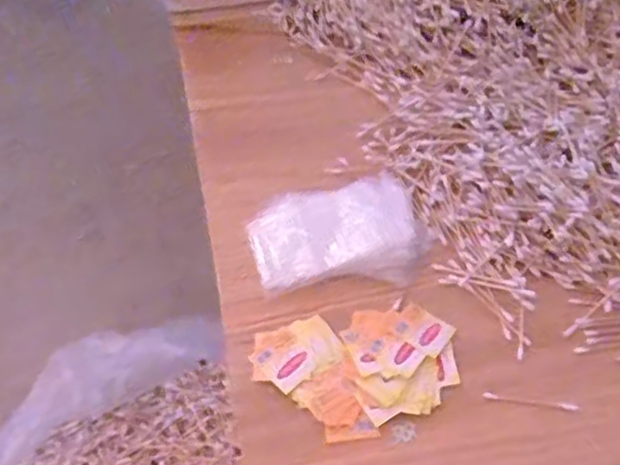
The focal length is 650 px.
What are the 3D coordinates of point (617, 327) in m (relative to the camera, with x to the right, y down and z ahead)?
(0.237, 0.073, 0.492)

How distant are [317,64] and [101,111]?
21.77 inches

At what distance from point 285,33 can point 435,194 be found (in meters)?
0.254

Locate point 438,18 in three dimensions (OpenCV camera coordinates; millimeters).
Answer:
(129, -215, 649)

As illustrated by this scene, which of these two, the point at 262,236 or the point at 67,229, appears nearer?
the point at 262,236

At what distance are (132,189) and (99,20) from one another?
27.2cm

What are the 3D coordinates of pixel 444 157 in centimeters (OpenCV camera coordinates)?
(11.9, -6.6, 56.8)

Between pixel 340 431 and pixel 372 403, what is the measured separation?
0.098 feet

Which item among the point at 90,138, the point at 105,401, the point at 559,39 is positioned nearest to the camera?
the point at 559,39

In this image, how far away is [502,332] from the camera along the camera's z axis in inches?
19.61

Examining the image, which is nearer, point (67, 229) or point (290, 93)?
point (290, 93)

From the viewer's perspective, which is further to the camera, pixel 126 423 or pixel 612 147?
pixel 126 423

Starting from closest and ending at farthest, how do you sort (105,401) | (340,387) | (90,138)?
1. (340,387)
2. (105,401)
3. (90,138)

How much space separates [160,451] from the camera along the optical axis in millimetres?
830

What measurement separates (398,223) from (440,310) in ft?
0.254

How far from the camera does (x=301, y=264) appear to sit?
0.516 m

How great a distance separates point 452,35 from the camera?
648mm

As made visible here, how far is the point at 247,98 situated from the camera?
641 millimetres

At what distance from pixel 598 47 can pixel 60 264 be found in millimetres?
899

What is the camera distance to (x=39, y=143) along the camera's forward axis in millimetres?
1107

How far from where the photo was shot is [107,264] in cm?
112.7

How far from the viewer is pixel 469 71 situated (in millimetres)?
638

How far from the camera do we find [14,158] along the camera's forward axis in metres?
1.107
